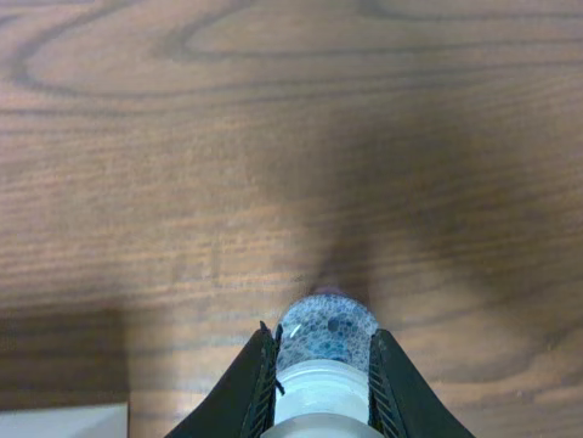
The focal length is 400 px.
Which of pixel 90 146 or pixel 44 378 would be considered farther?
pixel 90 146

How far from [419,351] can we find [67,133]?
0.837 feet

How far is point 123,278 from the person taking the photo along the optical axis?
0.241 meters

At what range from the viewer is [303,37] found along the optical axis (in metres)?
0.260

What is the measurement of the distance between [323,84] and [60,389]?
0.237 meters

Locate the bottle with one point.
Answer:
(327, 331)

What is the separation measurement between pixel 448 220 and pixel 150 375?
19.3cm

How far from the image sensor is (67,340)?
0.237m

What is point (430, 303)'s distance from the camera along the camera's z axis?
0.219m

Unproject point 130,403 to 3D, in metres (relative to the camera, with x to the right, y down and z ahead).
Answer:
(-0.089, 0.102, 0.226)

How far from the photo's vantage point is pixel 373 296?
223mm

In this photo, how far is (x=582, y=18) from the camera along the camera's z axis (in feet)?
0.794

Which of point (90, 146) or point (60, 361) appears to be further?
point (90, 146)

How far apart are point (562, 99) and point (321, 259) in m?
0.183

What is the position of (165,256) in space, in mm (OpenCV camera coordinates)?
(-74, 22, 241)

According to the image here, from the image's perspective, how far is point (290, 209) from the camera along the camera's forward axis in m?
0.238

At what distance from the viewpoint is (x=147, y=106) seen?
26.2 cm

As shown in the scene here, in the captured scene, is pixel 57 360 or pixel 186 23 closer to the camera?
pixel 57 360
